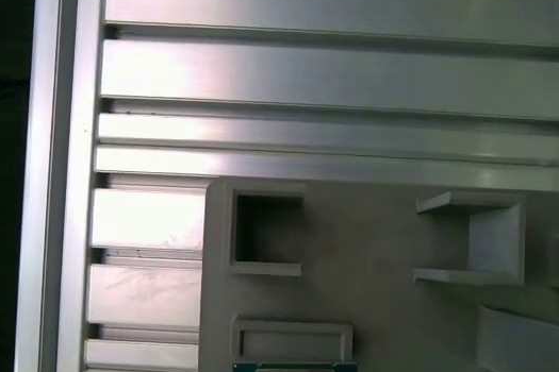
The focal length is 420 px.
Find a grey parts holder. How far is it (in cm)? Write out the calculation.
Location: (496, 216)
Endpoints: (468, 284), (471, 193)
Apparent size = sqrt((471 - 468)^2 + (284 - 193)^2) = 91 px
Real size ≈ 3.9 cm
Depth = focal length * real size / apparent size = 420 * 3.9 / 91 = 18.0 cm
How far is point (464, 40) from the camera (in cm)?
22.3
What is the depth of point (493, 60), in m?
0.22
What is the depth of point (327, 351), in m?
0.20
